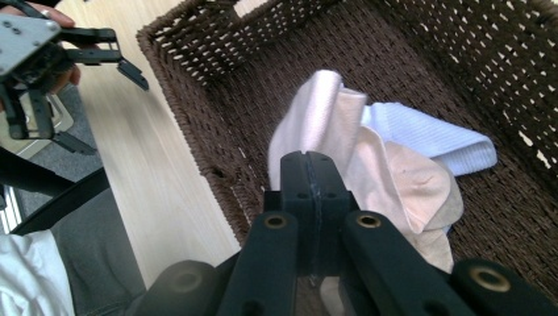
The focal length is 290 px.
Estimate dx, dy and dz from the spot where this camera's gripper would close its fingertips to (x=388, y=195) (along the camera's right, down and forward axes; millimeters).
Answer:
(86, 23, 132)

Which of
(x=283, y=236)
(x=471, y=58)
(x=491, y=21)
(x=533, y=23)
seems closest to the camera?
(x=283, y=236)

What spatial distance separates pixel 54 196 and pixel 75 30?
46.8cm

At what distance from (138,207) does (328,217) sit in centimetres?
32.0

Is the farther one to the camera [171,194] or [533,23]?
[171,194]

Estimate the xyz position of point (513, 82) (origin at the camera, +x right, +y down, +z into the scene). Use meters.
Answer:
(0.206, -0.066, 0.247)

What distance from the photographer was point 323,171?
0.10 metres

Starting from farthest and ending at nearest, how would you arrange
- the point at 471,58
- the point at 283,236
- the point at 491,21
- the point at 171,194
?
1. the point at 171,194
2. the point at 471,58
3. the point at 491,21
4. the point at 283,236

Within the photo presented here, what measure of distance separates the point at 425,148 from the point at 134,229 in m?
0.33

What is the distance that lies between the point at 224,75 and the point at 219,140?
4.61 inches

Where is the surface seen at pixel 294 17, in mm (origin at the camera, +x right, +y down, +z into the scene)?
(19, -166, 335)

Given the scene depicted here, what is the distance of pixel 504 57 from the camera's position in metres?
0.24

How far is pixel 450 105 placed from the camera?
0.29 metres

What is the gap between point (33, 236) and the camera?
0.45 metres

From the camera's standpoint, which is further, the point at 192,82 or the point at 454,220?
the point at 192,82

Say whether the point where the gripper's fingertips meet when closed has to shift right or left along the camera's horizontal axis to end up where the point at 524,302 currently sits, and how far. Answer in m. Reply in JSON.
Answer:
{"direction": "right", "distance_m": 0.034}

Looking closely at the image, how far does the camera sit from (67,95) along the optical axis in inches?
50.35

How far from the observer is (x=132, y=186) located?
351 millimetres

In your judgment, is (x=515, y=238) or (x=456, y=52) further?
(x=456, y=52)

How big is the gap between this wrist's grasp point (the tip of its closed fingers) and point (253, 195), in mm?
156

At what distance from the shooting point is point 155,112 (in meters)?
0.37

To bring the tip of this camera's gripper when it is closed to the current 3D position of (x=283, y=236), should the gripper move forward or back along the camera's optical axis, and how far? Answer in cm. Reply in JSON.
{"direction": "back", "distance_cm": 4.6}

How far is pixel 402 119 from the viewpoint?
10.92 inches

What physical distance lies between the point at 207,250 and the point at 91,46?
0.26m

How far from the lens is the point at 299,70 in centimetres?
33.9

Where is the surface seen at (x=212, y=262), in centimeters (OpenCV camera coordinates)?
(-7.0, 11.2, 30.6)

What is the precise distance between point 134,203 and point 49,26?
0.20 m
